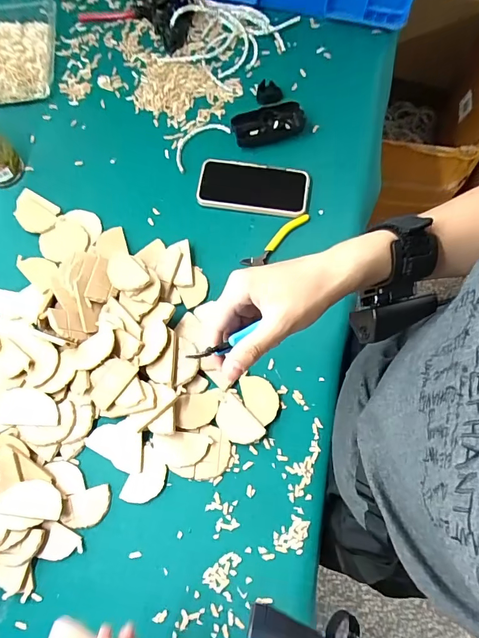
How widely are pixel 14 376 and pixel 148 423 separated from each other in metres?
0.188

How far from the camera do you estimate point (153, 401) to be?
1.513 ft

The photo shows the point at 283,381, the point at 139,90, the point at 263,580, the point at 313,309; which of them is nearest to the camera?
the point at 313,309

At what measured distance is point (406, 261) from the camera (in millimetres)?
305

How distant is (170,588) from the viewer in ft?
1.343

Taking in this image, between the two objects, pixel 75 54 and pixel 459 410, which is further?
pixel 75 54

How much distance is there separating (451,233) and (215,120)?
48.4 centimetres

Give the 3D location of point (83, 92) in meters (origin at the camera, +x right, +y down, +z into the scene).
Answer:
(-0.264, -0.371, 0.697)

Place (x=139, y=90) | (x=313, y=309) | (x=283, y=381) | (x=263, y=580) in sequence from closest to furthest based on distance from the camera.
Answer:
(x=313, y=309) → (x=263, y=580) → (x=283, y=381) → (x=139, y=90)

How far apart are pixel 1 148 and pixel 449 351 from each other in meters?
0.666

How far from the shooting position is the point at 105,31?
2.448 feet

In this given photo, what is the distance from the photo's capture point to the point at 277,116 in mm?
656

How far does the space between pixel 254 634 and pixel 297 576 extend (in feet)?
0.519

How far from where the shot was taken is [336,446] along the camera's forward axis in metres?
0.386

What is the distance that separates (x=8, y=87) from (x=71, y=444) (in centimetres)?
60.3

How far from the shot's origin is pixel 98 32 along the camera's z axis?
29.37 inches

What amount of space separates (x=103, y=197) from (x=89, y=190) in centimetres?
2.5

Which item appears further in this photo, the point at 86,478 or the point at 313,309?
the point at 86,478

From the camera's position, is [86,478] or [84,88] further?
[84,88]

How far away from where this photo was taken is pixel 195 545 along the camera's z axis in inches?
16.91

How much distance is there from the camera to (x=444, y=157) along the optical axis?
1030 millimetres

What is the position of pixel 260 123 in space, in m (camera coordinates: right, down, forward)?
(0.029, -0.295, 0.657)

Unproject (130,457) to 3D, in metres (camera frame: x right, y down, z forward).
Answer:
(-0.138, 0.176, 0.459)
